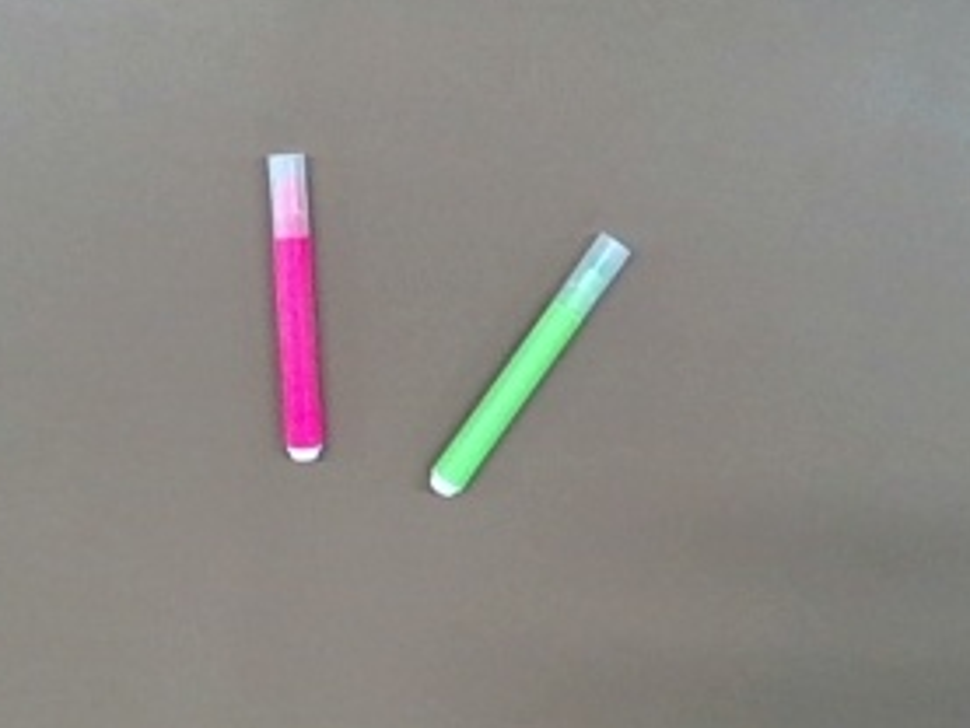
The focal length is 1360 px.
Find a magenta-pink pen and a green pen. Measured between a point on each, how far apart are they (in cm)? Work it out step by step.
Magenta-pink pen: at (285, 173), depth ~ 57.8 cm
Green pen: at (541, 348), depth ~ 58.3 cm
Gap in the image plane ~ 13.2 cm
Depth gap = 58.3 - 57.8 = 0.5 cm
Distance = sqrt(gap in the image plane**2 + depth gap**2) = sqrt(13.2**2 + 0.5**2) = 13.2 cm
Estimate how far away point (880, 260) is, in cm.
58.5
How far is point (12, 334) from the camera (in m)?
0.597
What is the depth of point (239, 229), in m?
0.588
